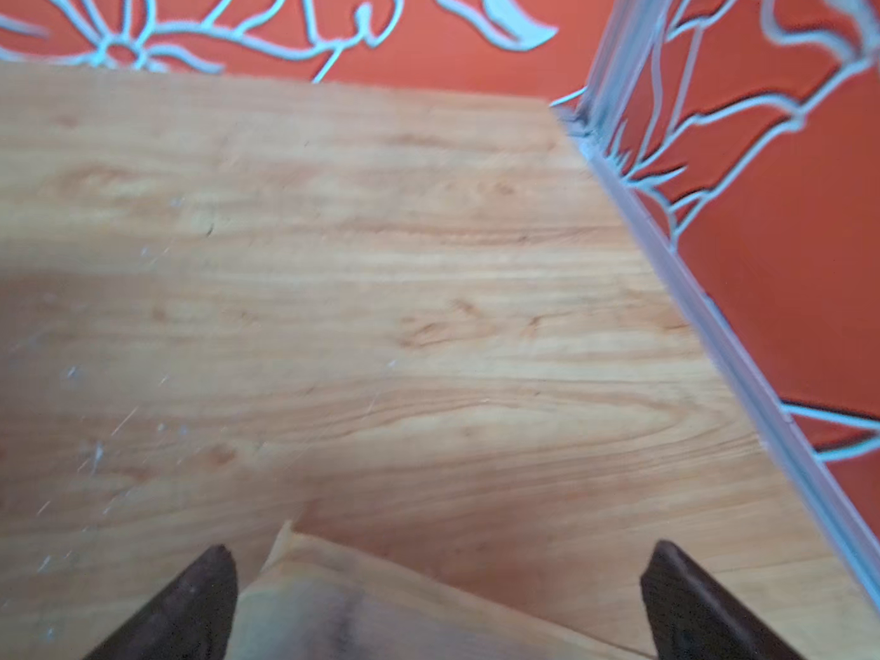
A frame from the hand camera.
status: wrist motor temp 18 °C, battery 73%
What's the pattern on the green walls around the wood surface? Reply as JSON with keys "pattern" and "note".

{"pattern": "pale branching plant-like lines", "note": "the walls are orange-red, not green"}

Where do I need to move, side to side and up and down, to be pointing at the cloth seen at (374,639)? I need it in millimetres. Use signs: + is left and down.

[25, 68]

Ignoring left-right and up-down, how far ahead of the fingers along the gripper's pointing direction is the cloth seen at (374,639)? I need it in millimetres.

24

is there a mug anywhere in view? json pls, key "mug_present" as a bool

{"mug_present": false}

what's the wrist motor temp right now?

The wrist motor is at 18 °C.

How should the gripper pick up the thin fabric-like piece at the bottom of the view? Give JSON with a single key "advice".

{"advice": "Pinch a raised edge or corner between the fingers, close gently and lift slowly so the rest can peel off the surface without snagging."}

